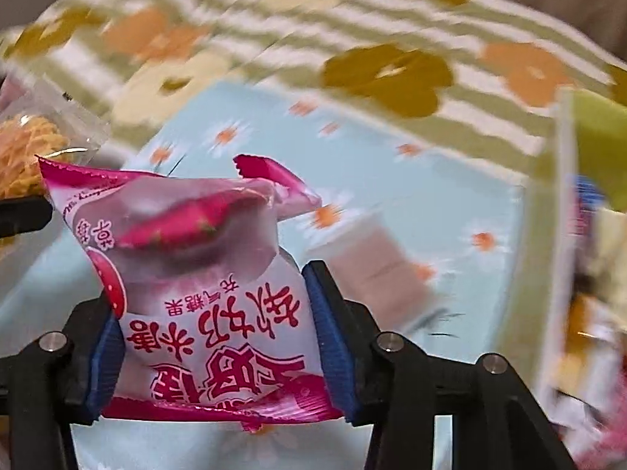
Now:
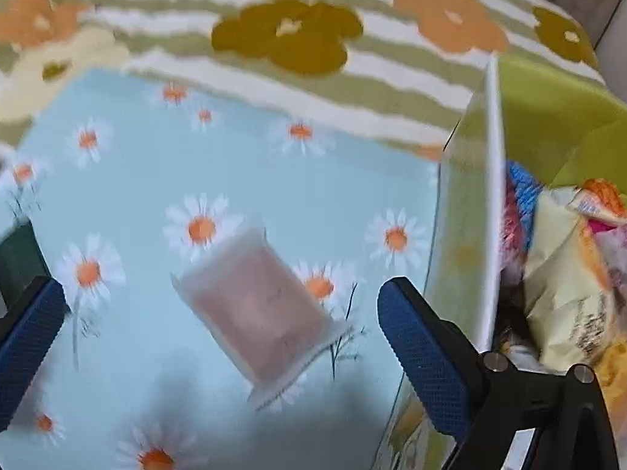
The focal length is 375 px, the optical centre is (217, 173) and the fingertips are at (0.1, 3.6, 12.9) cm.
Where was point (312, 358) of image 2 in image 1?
[412, 329]
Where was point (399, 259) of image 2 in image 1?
[486, 258]
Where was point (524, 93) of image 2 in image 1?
[594, 121]
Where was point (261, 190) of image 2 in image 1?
[377, 190]
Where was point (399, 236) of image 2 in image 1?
[486, 240]
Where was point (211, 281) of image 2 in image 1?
[330, 256]
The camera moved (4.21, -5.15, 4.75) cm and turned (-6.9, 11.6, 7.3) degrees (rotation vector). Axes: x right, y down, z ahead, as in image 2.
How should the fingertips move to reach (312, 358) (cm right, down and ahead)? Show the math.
Match in image 1: (412, 329)
Lens distortion: noticeable, but triangulation still works here
Without the rotation = (412, 329) rotated by (6.9, -11.6, -7.3) degrees = (332, 250)
Parallax in y = 250 - 358 = -108 px
Pixels from centre = 250 - 173 = 77 px
Depth = (focal length * move down - pixels from centre * move ahead) / parallax = (375 * (-5.15) - 77 * 4.75) / (-108) = (-1931.25 - 365.75) / (-108) = -2297 / (-108) = 21.3 cm
Right of the camera ~ 6.0 cm
Down from the camera ~ 11.8 cm
Offset = (right, down, depth) - fingertips = (6.0, 11.8, 21.3) - (0.1, 3.6, 12.9) = (5.9, 8.2, 8.4) cm
Between the fingers? no
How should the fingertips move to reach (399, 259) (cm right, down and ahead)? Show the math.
Match in image 1: (486, 258)
Lens distortion: noticeable, but triangulation still works here
Without the rotation = (486, 258) rotated by (6.9, -11.6, -7.3) degrees = (386, 179)
Parallax in y = 179 - 259 = -80 px
Pixels from centre = 179 - 173 = 6 px
Depth = (focal length * move down - pixels from centre * move ahead) / parallax = (375 * (-5.15) - 6 * 4.75) / (-80) = (-1931.25 - 28.5) / (-80) = -1959.75 / (-80) = 24.5 cm
Right of the camera ~ 13.2 cm
Down from the camera ~ 6.3 cm
Offset = (right, down, depth) - fingertips = (13.2, 6.3, 24.5) - (0.1, 3.6, 12.9) = (13.1, 2.7, 11.6) cm
Between the fingers? no
